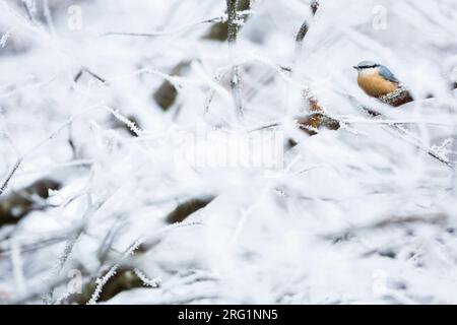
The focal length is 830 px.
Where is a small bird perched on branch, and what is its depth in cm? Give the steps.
Position in the image: (381, 83)
Endpoints: (356, 65), (408, 102)
Size in pixels = √((408 − 356)² + (102 − 65)²) = 64 px
Real size ≈ 11.0 cm
Depth = focal length × real size / size in pixels = 830 × 11.0 / 64 = 142.7 cm
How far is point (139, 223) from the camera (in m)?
1.413
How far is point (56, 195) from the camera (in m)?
1.447
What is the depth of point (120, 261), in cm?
135.8
